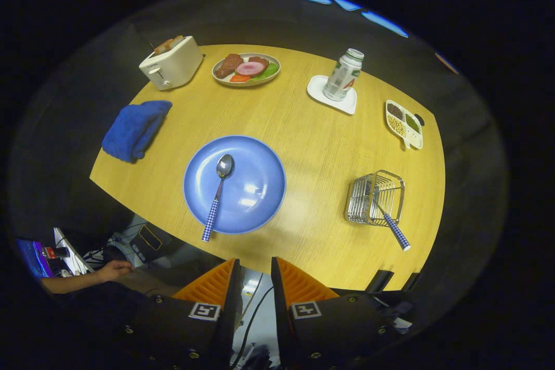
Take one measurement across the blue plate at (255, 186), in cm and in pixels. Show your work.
Real span: about 20.7 cm
Edges: (183, 184), (285, 184)
Span in pixels = 285 - 183 = 102 px
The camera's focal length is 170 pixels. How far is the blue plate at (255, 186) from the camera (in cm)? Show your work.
Distance = focal length * real span / span in pixels = 170 * 20.7 / 102 = 34.5 cm
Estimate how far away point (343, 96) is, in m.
0.335
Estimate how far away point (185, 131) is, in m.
0.377
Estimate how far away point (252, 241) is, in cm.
33.8
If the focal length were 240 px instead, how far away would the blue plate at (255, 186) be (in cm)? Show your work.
Distance = focal length * real span / span in pixels = 240 * 20.7 / 102 = 48.7 cm
